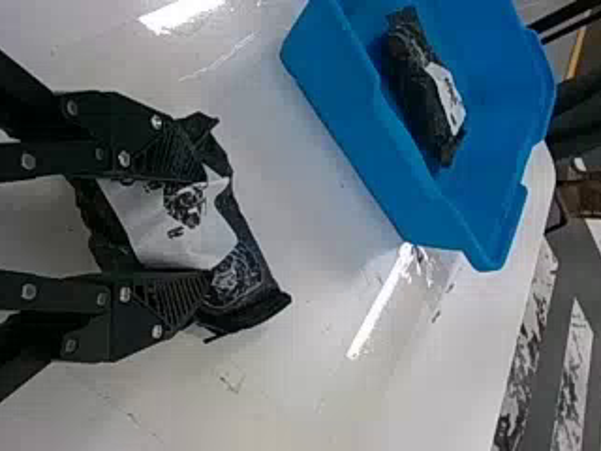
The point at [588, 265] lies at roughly 2.706 meters from the camera.
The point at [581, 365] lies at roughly 2.290 meters from the camera.
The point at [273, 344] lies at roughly 0.228 meters from the camera.
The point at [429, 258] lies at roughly 0.330 meters from the camera.
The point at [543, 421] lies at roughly 1.892 meters from the camera.
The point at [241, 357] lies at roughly 0.215 meters from the camera.
